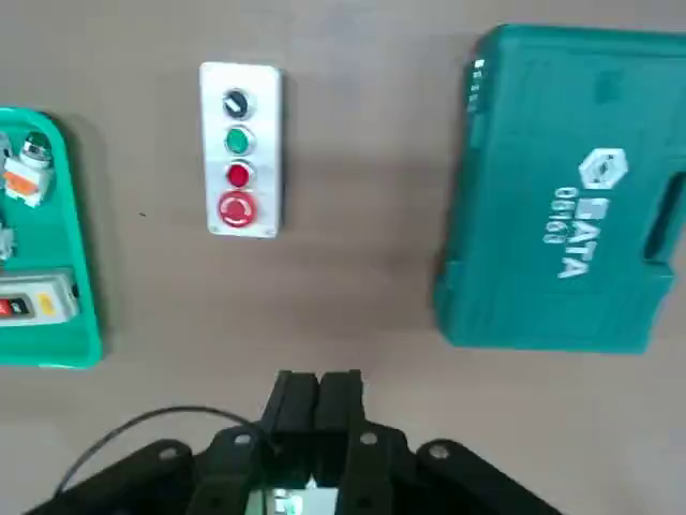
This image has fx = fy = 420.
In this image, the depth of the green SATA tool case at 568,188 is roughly 0.421 meters.
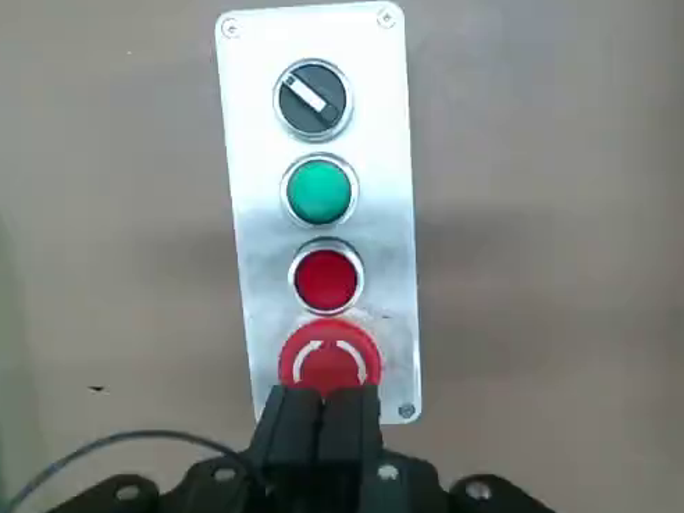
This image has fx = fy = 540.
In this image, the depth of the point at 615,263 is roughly 0.277 meters.
